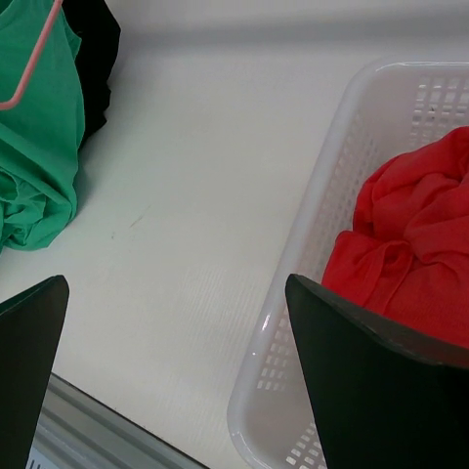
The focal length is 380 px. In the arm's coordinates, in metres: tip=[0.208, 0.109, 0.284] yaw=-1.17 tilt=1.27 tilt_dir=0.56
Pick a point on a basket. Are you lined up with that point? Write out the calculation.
Basket: pixel (295, 265)
Where the gripper would land if lowered vertically: (281, 330)
Error right in the image ≈ 0.018 m
Error up in the image ≈ 0.049 m
Image right, in the arm's axes = (cos(yaw), sin(yaw)) = (cos(-1.17), sin(-1.17)) = (0.390, -0.921)
Image up, in the arm's axes = (-sin(yaw), cos(yaw)) = (0.921, 0.390)
Move = error right · image right + error up · image up = 0.018 · (0.390, -0.921) + 0.049 · (0.921, 0.390) = (0.052, 0.003) m
Target = tip + move = (0.208, 0.109) + (0.052, 0.003) = (0.260, 0.112) m
Length of the move = √(0.052² + 0.003²) = 0.052 m
Lined up (within 0.02 m)? 0.052 ≥ 0.02, so no
